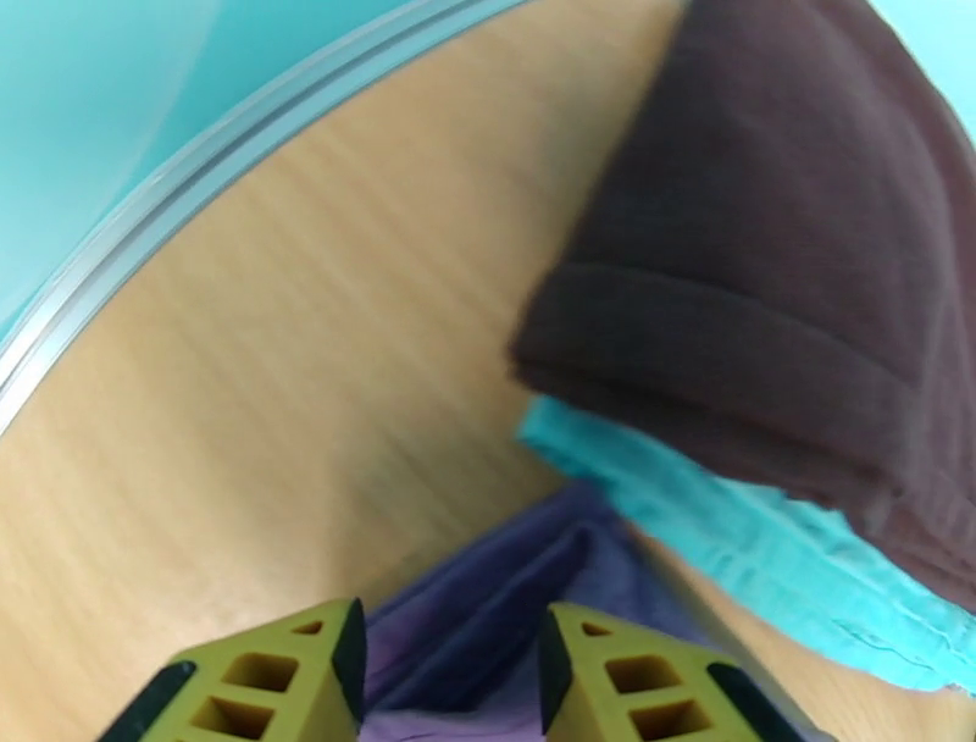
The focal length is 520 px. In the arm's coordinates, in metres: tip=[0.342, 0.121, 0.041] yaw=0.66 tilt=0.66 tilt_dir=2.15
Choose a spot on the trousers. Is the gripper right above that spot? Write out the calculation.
Trousers: pixel (489, 586)
Spot straight below the gripper: (458, 594)
Offset right in the image ≈ 0.008 m
Offset up in the image ≈ 0.002 m
Image right, in the arm's axes = (cos(yaw), sin(yaw)) = (cos(0.66), sin(0.66)) = (0.790, 0.613)
Image up, in the arm's axes = (-sin(yaw), cos(yaw)) = (-0.613, 0.790)
Move = offset right * image right + offset up * image up = 0.008 * (0.790, 0.613) + 0.002 * (-0.613, 0.790) = (0.005, 0.006) m
Goal = tip + move = (0.342, 0.121) + (0.005, 0.006) = (0.347, 0.127) m
Distance to move = sqrt(0.005^2 + 0.006^2) = 0.008 m
Lined up (within 0.02 m)? 0.008 < 0.02, so yes
